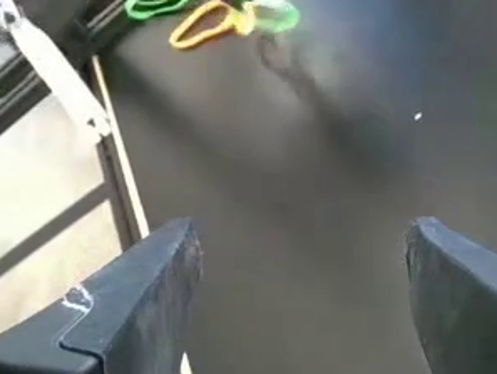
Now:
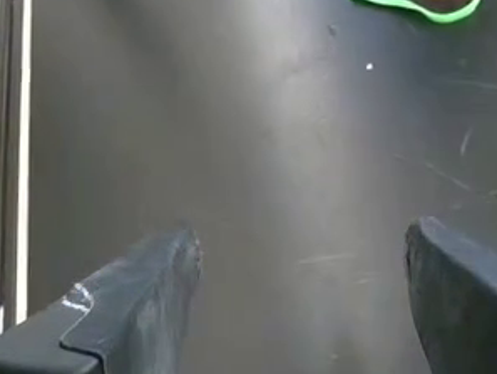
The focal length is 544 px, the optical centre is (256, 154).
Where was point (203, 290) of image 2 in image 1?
[341, 349]
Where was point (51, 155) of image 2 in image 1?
hidden
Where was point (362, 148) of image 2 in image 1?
[434, 185]
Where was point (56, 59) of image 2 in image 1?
[158, 198]
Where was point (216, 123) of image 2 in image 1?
[305, 205]
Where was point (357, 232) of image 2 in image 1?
hidden
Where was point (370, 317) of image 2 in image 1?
hidden
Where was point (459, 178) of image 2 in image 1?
out of view
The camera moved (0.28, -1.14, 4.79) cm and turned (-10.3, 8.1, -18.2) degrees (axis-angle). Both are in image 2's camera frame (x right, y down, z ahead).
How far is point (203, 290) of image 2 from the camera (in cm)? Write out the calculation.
Same point in image 1: (341, 349)
Lens distortion: small
Without the rotation = (341, 349) rotated by (10.3, -8.1, 18.2) degrees = (216, 249)
Shift in y = 249 - 290 = -41 px
Pixels from centre = 249 - 154 = 95 px
Depth = (focal length · move down - pixels from centre · move ahead) / shift = (544 · (-1.14) - 95 · 4.79) / (-41) = (-620.16 - 455.05) / (-41) = -1075.21 / (-41) = 26.2 cm
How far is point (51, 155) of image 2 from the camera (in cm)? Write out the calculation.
Same point in image 1: hidden, so can't triangulate
Depth by eye ≈ 32.3 cm
